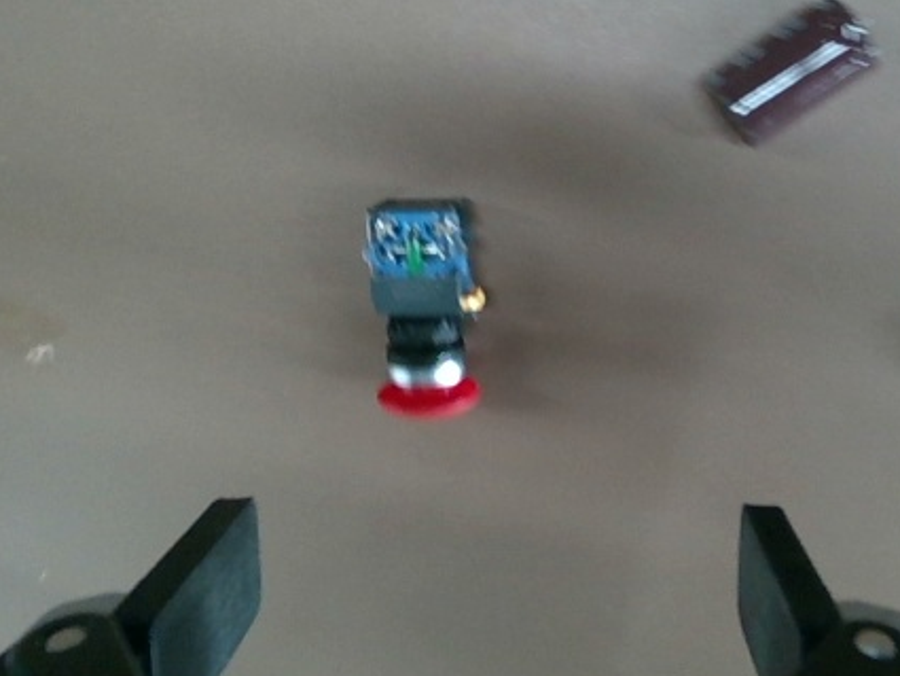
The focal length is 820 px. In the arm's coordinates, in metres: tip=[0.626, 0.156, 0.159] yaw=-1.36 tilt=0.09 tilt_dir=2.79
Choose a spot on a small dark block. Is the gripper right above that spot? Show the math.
Small dark block: at (820, 49)
Going straight down, the gripper lands at: (549, 297)
Offset right in the image ≈ 0.094 m
Offset up in the image ≈ 0.093 m
Image right, in the arm's axes = (cos(yaw), sin(yaw)) = (cos(-1.36), sin(-1.36)) = (0.209, -0.978)
Image up, in the arm's axes = (-sin(yaw), cos(yaw)) = (0.978, 0.209)
Move = offset right × image right + offset up × image up = 0.094 × (0.209, -0.978) + 0.093 × (0.978, 0.209) = (0.111, -0.072) m
Goal = tip + move = (0.626, 0.156) + (0.111, -0.072) = (0.737, 0.084) m
Distance to move = √(0.111² + (-0.072)²) = 0.132 m
Lined up (within 0.02 m)? 0.132 ≥ 0.02, so no
